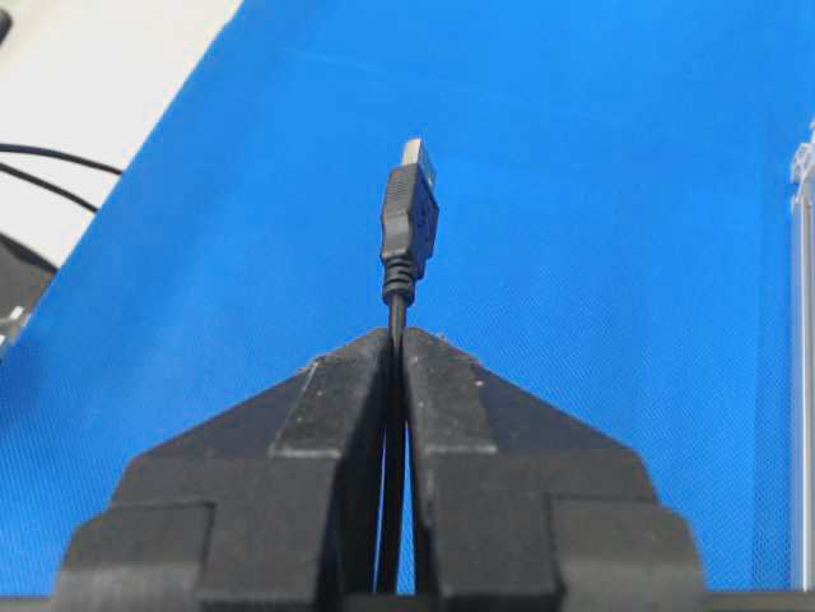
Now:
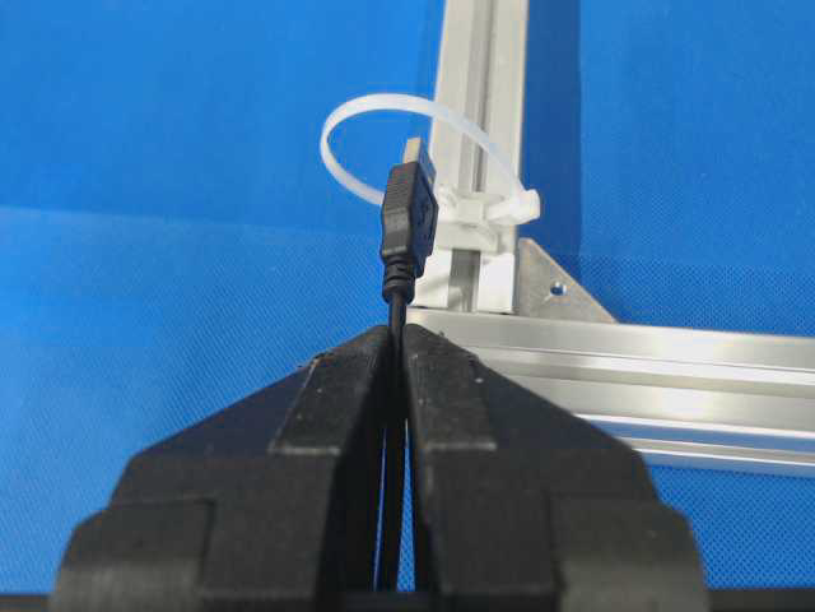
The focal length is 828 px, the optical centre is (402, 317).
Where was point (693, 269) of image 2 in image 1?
out of view
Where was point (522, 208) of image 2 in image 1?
out of view
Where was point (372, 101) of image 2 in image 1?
out of view
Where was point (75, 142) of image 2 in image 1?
out of view
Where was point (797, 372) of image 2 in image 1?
out of view
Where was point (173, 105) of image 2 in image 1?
out of view
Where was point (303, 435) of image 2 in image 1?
on the gripper
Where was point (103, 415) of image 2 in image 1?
out of view
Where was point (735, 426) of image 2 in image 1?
out of view
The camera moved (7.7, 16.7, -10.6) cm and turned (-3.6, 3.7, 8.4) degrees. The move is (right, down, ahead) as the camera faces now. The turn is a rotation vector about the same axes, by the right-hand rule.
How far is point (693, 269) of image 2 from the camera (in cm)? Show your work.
Match in image 1: out of view, so can't triangulate
Depth by eye ~ 26.2 cm
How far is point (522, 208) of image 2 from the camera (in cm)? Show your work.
Match in image 1: out of view, so can't triangulate
Depth by eye ~ 23.1 cm
